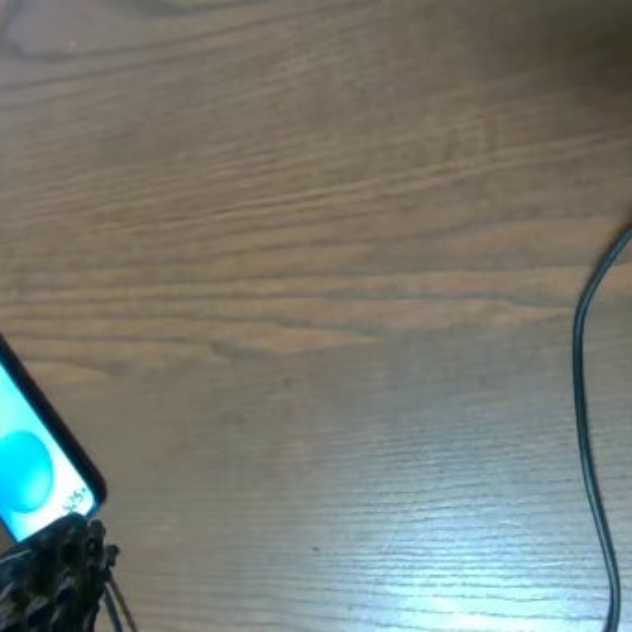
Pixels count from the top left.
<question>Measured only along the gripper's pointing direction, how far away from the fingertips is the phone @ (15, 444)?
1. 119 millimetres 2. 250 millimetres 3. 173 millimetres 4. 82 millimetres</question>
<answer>2</answer>
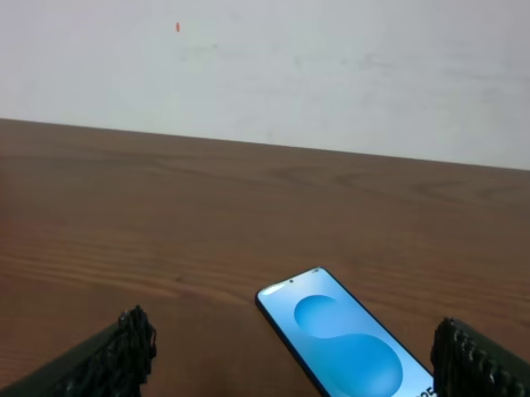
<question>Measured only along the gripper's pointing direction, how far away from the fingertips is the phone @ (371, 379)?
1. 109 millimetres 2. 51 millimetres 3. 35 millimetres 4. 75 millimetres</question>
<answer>1</answer>
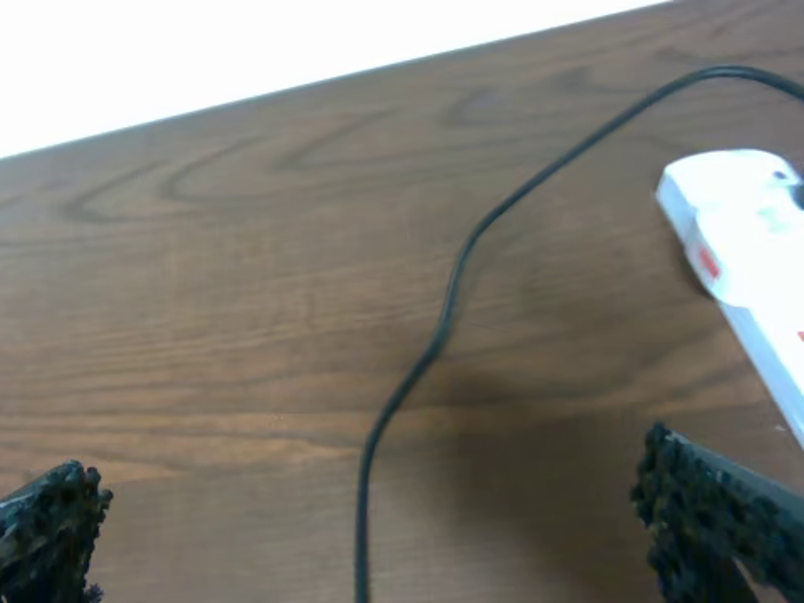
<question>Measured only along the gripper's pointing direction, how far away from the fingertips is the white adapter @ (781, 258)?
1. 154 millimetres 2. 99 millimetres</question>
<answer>1</answer>
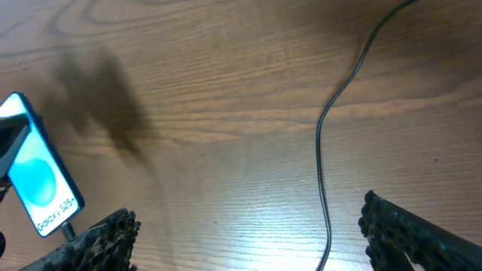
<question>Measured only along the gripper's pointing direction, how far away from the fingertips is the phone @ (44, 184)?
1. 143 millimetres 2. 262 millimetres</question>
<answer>1</answer>
